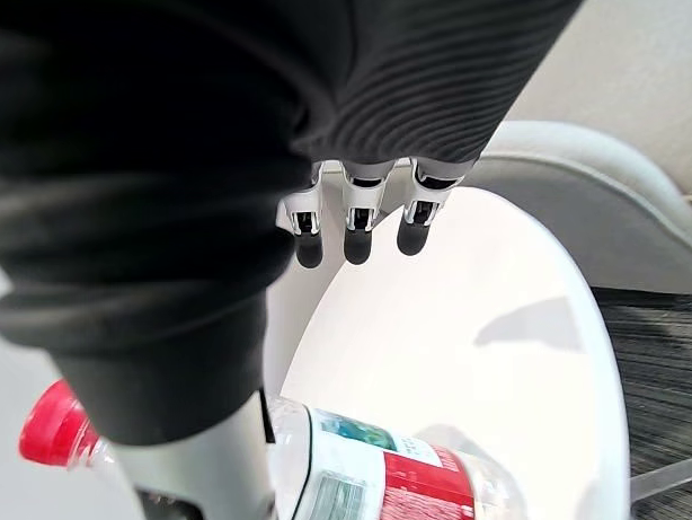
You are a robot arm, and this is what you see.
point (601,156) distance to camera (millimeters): 347
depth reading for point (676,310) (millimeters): 614
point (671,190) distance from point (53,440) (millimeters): 533
